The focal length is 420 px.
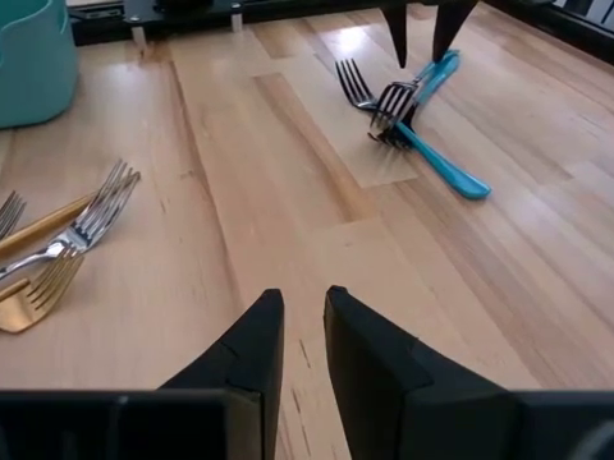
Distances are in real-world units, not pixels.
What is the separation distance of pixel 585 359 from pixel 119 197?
0.25 m

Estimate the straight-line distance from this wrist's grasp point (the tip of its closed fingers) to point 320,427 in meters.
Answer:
0.08

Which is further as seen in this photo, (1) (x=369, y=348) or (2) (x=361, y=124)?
(2) (x=361, y=124)

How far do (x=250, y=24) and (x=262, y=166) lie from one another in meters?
0.27

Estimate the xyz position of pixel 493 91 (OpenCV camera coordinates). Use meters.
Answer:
(0.157, -0.118, 0.368)

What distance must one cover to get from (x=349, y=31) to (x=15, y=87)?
331 mm

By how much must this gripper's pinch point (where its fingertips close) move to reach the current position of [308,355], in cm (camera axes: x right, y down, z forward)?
(0.0, 3.7, 7.8)

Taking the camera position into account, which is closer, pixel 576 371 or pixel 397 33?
pixel 576 371

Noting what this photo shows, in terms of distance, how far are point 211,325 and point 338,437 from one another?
0.247ft

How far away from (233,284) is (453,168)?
0.545 feet

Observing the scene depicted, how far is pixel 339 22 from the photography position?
476mm

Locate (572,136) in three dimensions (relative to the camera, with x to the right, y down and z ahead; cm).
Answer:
(19.4, -6.9, 32.3)

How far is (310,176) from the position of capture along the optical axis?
277 millimetres

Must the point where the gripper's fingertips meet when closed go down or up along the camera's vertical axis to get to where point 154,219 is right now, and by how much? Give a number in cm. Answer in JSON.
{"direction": "up", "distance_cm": 2.6}

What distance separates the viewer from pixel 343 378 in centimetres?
8.8

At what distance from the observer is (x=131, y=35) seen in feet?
1.42

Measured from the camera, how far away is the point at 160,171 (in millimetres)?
276

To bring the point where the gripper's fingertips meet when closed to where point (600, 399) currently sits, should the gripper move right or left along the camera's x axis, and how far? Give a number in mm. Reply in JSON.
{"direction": "right", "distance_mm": 25}

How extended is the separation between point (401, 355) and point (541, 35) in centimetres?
50.3

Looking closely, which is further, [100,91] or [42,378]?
[100,91]

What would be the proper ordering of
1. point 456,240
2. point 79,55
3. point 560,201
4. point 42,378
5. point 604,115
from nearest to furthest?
1. point 42,378
2. point 456,240
3. point 560,201
4. point 604,115
5. point 79,55

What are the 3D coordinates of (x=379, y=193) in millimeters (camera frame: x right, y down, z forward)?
(45, -23, 268)

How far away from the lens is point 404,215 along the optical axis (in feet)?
0.84

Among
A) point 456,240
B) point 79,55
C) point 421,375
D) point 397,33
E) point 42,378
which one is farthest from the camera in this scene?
point 79,55

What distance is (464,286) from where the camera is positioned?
22.0cm

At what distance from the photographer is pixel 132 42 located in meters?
0.43

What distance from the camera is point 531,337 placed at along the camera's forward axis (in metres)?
0.20
